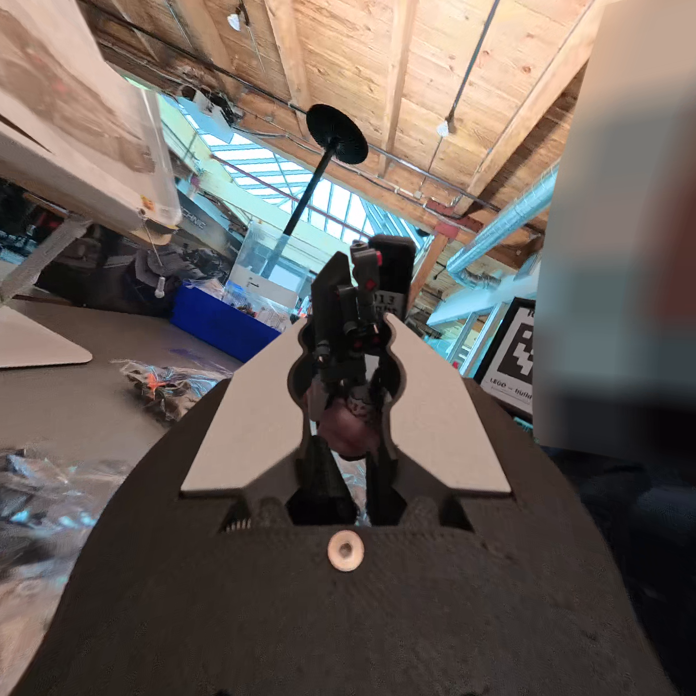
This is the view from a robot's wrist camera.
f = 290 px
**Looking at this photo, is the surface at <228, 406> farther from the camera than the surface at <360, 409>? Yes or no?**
no

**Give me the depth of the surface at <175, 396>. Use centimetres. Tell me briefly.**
Seen from the camera, the surface at <175, 396> lies at a depth of 31.2cm.

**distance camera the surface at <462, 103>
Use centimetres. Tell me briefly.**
The surface at <462, 103> sits 289.9cm from the camera.

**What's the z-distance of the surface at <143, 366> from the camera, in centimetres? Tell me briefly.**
The distance between the lens and the surface at <143, 366> is 32.9cm.

